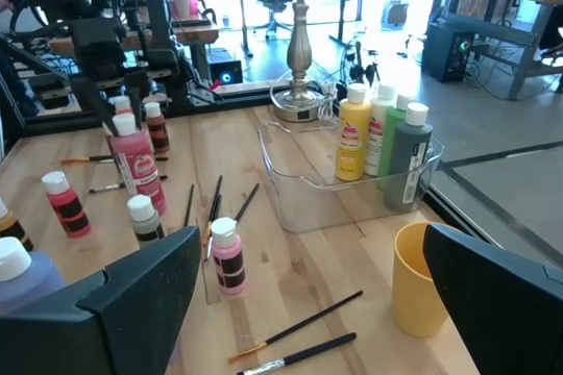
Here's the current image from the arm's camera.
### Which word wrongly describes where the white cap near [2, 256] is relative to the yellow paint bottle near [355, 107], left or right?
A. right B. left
A

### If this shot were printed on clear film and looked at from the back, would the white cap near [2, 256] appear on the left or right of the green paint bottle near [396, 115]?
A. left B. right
B

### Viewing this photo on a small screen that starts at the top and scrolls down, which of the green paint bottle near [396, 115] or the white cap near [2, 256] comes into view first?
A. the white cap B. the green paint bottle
B

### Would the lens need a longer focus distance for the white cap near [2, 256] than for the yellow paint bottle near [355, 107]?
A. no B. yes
A

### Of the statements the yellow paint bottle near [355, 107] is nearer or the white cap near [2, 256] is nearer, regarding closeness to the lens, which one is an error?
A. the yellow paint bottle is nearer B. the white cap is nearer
A

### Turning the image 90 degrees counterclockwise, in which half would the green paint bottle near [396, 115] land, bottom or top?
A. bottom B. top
B

